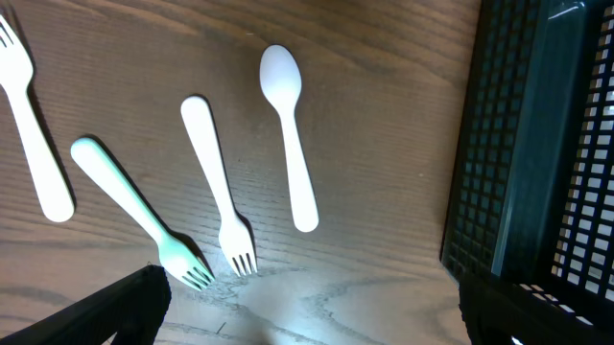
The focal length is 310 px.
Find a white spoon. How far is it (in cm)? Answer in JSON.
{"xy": [280, 75], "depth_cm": 25.7}
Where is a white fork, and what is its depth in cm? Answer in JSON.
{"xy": [235, 239], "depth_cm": 27.1}
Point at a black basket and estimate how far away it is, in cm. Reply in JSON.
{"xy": [530, 221], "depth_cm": 30.0}
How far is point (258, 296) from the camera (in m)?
0.284
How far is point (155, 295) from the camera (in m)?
0.091
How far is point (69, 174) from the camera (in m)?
0.253
